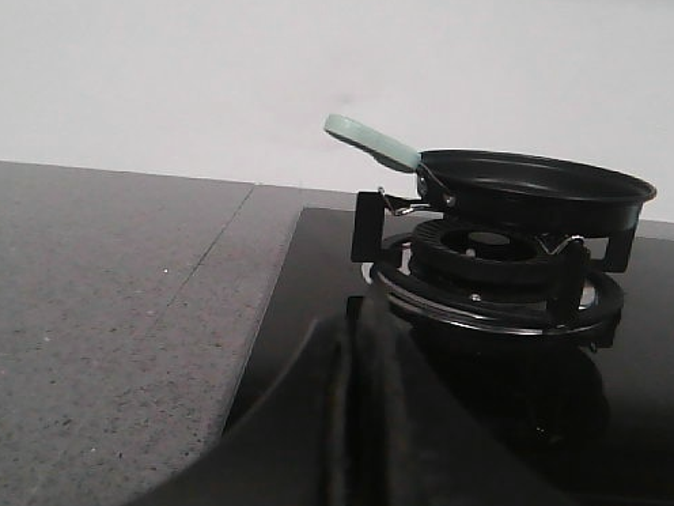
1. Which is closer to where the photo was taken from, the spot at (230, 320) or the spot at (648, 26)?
the spot at (230, 320)
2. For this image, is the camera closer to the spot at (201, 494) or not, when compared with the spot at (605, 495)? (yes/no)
yes
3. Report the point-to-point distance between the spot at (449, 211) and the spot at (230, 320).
about 15 cm
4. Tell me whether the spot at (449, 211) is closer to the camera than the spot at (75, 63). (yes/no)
yes
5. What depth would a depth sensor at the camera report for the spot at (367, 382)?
about 11 cm
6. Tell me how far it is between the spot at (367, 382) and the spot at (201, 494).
about 5 cm
